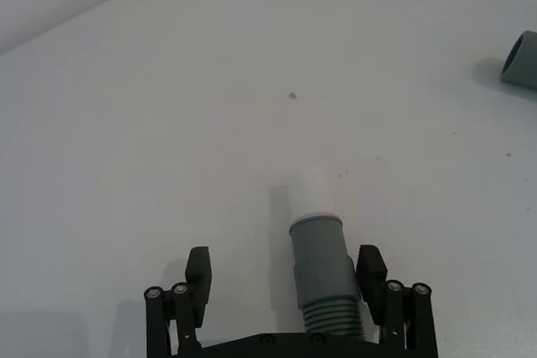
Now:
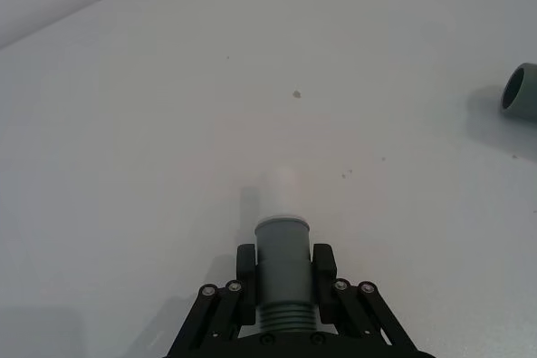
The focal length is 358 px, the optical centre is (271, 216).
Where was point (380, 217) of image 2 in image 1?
[383, 215]
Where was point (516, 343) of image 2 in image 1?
[524, 341]
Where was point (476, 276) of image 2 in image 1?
[482, 274]
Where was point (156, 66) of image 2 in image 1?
[156, 67]
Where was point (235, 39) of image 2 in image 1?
[236, 39]
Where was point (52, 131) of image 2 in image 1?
[54, 134]
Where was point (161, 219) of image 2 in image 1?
[163, 220]
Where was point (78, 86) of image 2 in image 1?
[79, 89]
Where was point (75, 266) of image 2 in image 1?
[77, 268]
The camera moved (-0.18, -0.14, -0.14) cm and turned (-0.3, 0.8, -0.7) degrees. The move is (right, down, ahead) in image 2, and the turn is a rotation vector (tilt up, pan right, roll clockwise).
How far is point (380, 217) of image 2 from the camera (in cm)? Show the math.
Same point in image 1: (383, 215)
Lens distortion: small
With the camera's turn undone = (383, 215) rotated by (0.3, -0.8, 0.7) degrees = (378, 214)
Shift in y = 214 - 217 = -3 px, too small to triangulate
Depth by eye ≈ 20.3 cm
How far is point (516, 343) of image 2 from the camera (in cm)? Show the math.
Same point in image 1: (524, 341)
Lens distortion: small
With the camera's turn undone = (524, 341) rotated by (0.3, -0.8, 0.7) degrees = (515, 341)
Shift in y = 341 - 343 = -2 px, too small to triangulate
Depth by eye ≈ 17.8 cm
